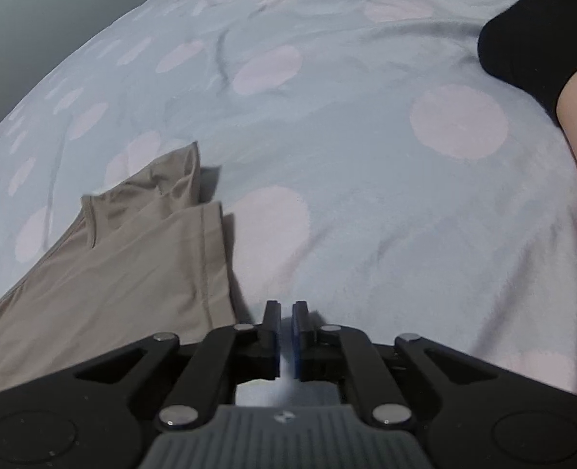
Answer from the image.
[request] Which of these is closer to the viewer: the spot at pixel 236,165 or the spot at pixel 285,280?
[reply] the spot at pixel 285,280
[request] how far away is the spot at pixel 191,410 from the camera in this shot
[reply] 2.3 in
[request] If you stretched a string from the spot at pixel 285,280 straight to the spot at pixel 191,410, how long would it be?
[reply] 5.3 in
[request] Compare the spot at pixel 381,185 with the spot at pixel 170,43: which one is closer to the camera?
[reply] the spot at pixel 381,185
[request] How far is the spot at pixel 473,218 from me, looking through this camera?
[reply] 6.6 in
